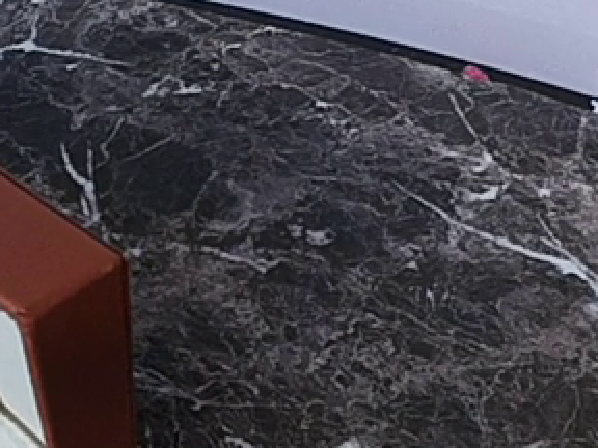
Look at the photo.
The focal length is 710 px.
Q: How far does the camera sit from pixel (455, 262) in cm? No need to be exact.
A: ~40 cm
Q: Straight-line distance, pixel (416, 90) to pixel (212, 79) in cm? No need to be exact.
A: ~15 cm
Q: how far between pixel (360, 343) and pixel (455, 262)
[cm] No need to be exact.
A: ~7 cm
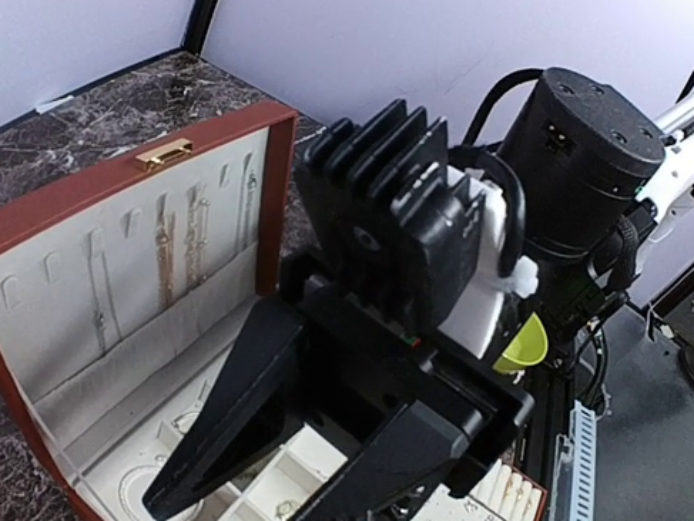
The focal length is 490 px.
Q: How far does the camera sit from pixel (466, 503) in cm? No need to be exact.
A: ~39 cm
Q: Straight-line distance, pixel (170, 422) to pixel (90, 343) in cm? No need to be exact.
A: ~12 cm
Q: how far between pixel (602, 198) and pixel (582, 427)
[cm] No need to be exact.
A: ~50 cm
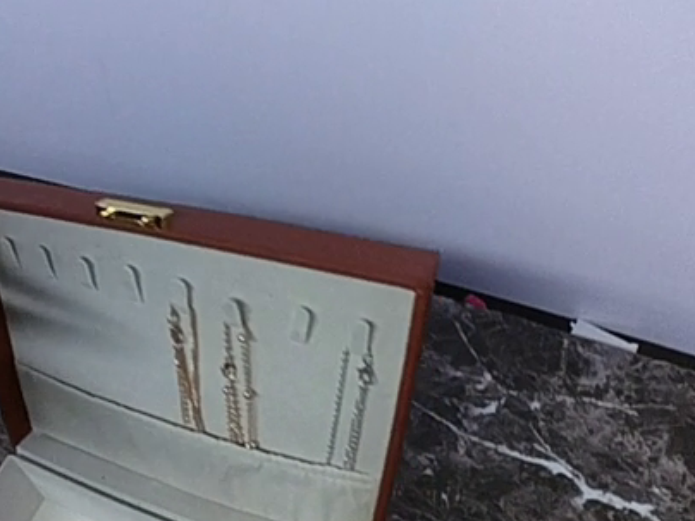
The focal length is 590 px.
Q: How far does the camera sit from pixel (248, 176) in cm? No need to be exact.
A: ~55 cm
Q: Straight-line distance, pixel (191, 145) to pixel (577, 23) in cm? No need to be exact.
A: ~37 cm
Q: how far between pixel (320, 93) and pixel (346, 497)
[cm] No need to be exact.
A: ~32 cm
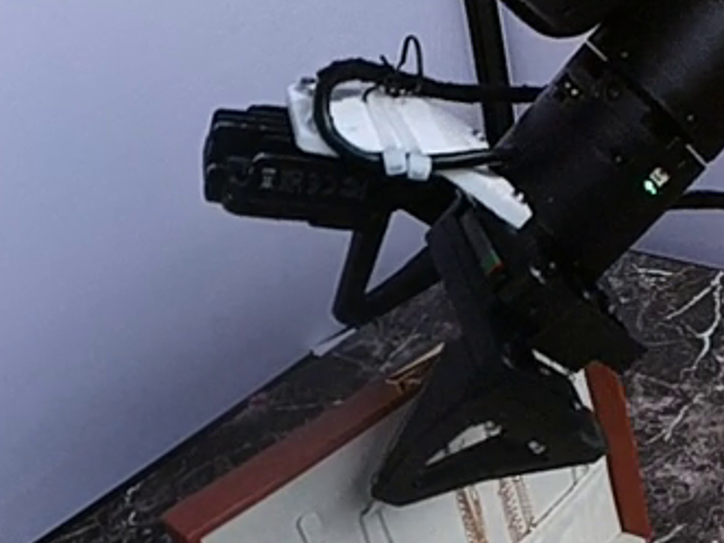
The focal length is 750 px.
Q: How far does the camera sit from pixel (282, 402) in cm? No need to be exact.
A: ~68 cm
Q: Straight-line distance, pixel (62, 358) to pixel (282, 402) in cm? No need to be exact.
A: ~21 cm
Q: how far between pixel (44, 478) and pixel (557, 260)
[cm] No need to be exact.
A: ~50 cm
